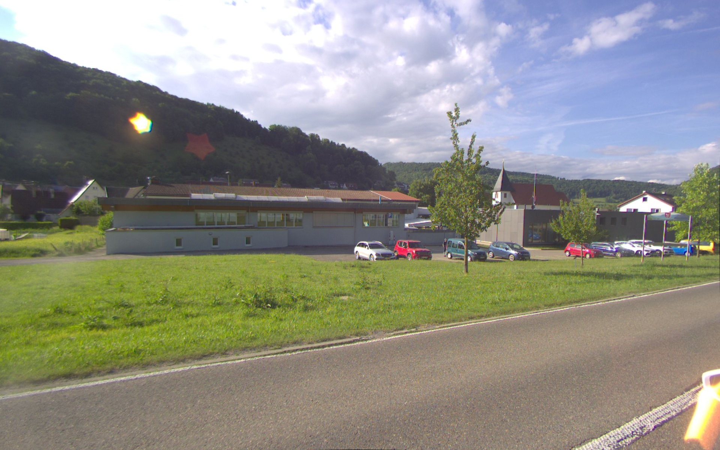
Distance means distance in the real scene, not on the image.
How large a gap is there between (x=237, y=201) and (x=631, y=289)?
3408cm

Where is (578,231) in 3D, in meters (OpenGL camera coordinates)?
(12.76, -0.20, -21.79)

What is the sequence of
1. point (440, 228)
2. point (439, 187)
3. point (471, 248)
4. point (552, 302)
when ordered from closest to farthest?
1. point (552, 302)
2. point (439, 187)
3. point (471, 248)
4. point (440, 228)

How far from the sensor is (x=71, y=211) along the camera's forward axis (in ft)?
248

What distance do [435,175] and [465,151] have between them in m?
1.61

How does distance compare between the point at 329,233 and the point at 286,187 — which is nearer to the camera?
the point at 329,233

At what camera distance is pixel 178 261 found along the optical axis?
2103 cm

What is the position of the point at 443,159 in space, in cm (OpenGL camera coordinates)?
(345, 279, -1574)

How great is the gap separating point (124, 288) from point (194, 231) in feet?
84.9

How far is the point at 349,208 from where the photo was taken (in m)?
42.9

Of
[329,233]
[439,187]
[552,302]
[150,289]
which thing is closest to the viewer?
[552,302]

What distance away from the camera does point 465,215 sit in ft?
54.4

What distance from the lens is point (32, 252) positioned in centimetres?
2889

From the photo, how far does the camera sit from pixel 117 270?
15.6 m

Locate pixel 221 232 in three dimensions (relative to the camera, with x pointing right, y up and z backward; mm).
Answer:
(-13670, -440, -35781)

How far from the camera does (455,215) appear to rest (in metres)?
16.7

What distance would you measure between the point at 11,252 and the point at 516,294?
36707 mm

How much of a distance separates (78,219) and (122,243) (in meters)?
43.9

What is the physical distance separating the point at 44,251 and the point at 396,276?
3072cm

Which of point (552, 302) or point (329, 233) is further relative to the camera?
point (329, 233)

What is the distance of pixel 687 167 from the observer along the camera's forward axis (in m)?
32.6

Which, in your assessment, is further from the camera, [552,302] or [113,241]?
[113,241]

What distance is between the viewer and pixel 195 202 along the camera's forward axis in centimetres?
3663
